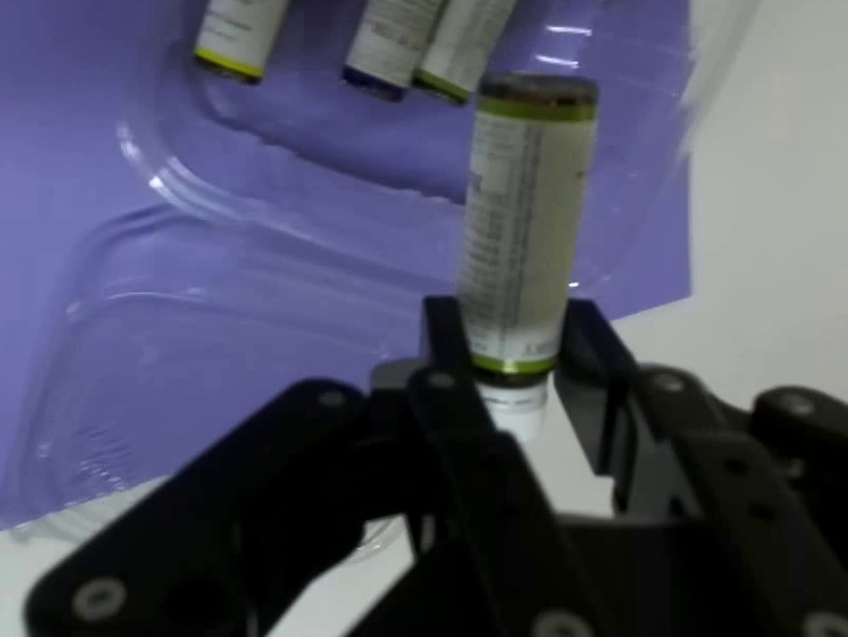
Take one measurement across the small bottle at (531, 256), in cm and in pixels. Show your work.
True span ≈ 2.3 cm
Opposite edges: (462, 250), (573, 260)
Apparent span = √((573 − 462)² + (260 − 250)²) = 111 px
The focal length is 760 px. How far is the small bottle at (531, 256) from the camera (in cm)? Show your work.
Distance from the camera = focal length × true span ÷ apparent span = 760 × 2.3 ÷ 111 = 15.7 cm
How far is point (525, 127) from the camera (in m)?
0.14
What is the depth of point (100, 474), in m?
0.31
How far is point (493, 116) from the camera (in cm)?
14.7
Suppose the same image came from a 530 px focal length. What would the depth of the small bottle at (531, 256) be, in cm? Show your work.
Distance from the camera = focal length × true span ÷ apparent span = 530 × 2.3 ÷ 111 = 11.0 cm
